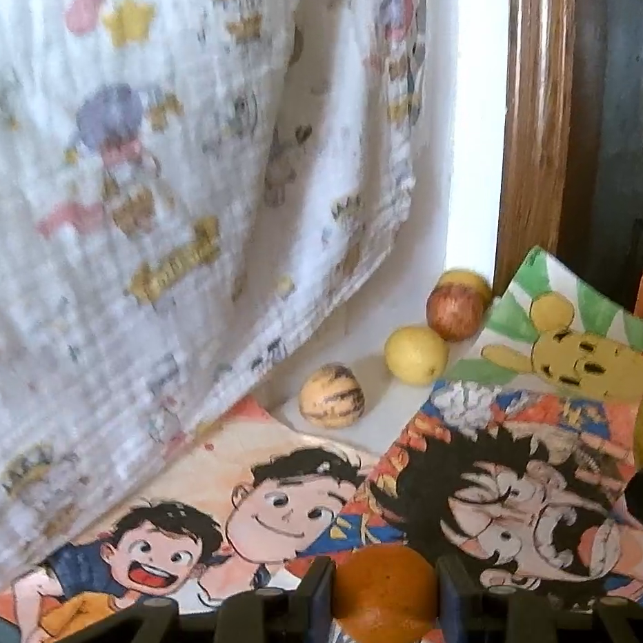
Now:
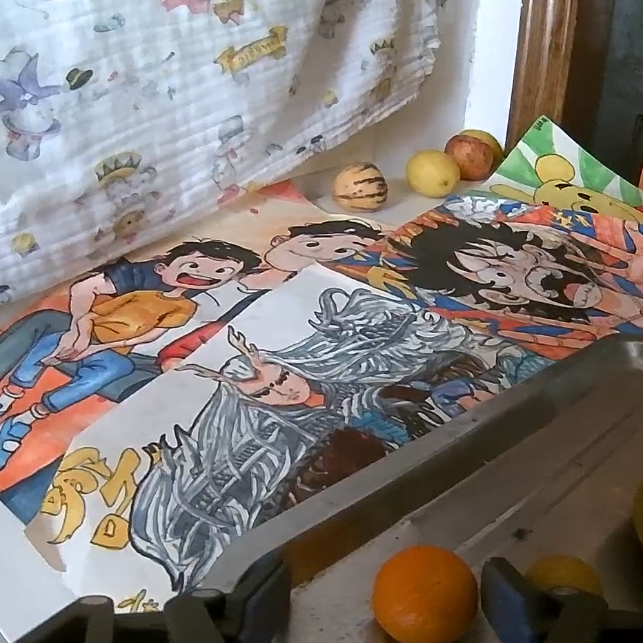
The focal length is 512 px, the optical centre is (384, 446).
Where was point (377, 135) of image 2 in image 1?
[348, 309]
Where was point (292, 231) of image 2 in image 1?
[256, 475]
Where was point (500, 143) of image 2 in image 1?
[488, 282]
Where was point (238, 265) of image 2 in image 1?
[196, 548]
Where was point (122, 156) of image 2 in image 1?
[30, 453]
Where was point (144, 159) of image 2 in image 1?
[59, 448]
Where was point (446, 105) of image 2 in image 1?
[425, 242]
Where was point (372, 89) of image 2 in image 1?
[337, 264]
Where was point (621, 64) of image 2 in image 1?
[615, 162]
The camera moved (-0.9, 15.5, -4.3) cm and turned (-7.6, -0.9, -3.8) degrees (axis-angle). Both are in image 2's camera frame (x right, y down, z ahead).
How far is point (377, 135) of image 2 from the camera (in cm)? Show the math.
In image 1: (348, 309)
Lens distortion: too large to triangulate
Estimated depth ≈ 51.6 cm
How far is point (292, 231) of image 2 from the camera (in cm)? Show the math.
In image 1: (256, 475)
Lens distortion: too large to triangulate
Estimated depth ≈ 42.0 cm
